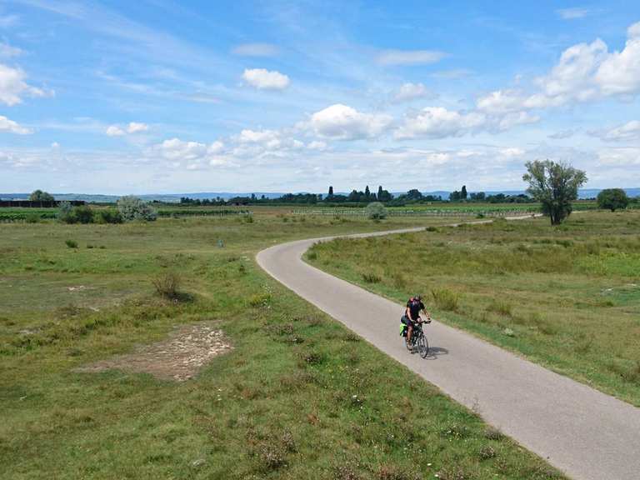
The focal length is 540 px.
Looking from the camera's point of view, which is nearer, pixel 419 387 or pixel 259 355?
pixel 419 387

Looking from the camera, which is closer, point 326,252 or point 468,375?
point 468,375

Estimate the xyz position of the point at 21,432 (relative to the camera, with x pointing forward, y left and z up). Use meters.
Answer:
(11.43, 6.30, -4.07)

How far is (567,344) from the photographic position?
1694 centimetres

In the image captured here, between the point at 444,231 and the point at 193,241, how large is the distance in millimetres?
35731

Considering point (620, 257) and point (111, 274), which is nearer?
point (111, 274)

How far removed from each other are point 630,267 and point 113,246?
44712mm

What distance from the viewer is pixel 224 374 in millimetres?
14539

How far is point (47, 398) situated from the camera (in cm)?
1368

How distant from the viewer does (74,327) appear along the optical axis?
20703 mm

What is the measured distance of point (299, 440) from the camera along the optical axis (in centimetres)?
954

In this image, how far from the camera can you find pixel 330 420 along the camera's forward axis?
10375 mm

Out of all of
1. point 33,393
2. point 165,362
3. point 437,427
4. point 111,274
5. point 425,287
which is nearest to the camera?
point 437,427

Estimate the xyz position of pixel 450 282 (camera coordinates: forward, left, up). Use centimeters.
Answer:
(3331, -801, -264)

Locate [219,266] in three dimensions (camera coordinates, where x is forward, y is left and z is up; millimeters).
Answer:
(37469, 6940, -1814)

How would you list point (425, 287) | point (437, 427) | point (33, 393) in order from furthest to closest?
point (425, 287)
point (33, 393)
point (437, 427)

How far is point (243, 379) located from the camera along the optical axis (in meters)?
13.4

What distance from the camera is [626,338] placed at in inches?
731

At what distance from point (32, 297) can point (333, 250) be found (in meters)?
24.9

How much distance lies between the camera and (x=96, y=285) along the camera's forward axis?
31.9m

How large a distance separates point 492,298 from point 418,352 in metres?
14.1

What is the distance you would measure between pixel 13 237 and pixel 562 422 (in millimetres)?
65785

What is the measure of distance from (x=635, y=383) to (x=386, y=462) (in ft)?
24.2
